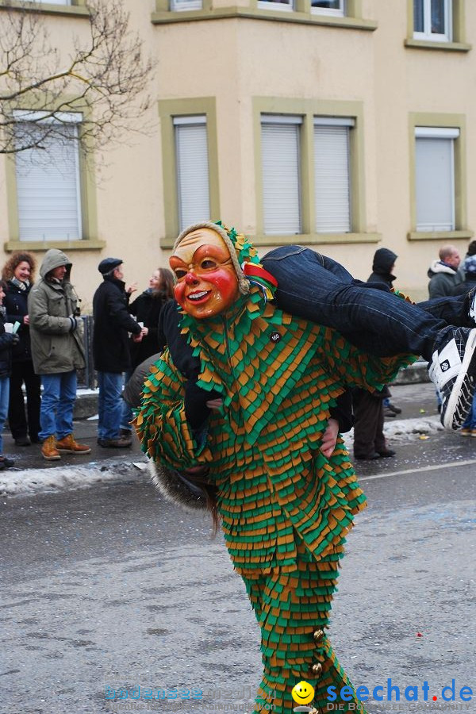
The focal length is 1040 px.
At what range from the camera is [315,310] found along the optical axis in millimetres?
3016

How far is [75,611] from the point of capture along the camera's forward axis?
5344 mm

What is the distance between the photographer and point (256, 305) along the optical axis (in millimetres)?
3109

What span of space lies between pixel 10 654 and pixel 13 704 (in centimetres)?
57

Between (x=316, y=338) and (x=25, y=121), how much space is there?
8629mm

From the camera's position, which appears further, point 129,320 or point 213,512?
point 129,320

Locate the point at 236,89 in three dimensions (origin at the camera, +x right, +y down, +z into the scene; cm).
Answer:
(-2, -401, 1550)

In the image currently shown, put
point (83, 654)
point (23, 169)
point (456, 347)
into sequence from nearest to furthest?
point (456, 347), point (83, 654), point (23, 169)

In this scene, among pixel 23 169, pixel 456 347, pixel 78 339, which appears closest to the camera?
pixel 456 347

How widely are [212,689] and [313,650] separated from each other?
46.3 inches

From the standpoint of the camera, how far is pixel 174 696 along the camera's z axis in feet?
13.7

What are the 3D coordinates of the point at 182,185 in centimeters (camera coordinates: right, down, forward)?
(-85, -266, 1603)

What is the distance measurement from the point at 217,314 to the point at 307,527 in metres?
0.70

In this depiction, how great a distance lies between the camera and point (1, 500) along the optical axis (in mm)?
8344

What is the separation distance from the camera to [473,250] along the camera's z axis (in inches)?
463

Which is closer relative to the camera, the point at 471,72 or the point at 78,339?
the point at 78,339

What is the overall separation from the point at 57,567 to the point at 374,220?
12.1 m

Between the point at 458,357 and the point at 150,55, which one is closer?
the point at 458,357

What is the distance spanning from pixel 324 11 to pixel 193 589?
13.0 m

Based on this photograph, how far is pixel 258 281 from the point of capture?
10.2ft

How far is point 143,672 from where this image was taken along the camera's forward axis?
4.44 m

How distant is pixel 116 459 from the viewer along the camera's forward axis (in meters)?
9.71

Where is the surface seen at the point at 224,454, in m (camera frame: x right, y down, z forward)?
(-0.04, 0.31, 3.25)
